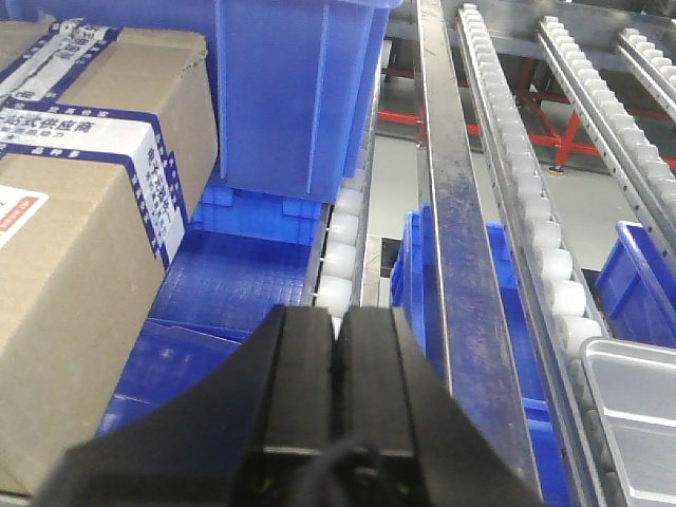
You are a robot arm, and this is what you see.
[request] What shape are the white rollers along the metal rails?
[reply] Short cylinders
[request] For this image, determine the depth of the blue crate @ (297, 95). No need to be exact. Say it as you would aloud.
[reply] Thirty-five centimetres.
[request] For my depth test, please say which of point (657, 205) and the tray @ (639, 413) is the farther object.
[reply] Point (657, 205).
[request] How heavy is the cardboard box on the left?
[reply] The photo doesn't show how heavy the cardboard box is.
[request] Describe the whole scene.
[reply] Brown cardboard and blue plastic containers sit on the left, next to metal rails fitted with rows of white rollers. A grey tray is at the lower right, and red metal framework stands over a pale floor in the background. The dark jaws of a gripper reach in from the bottom.
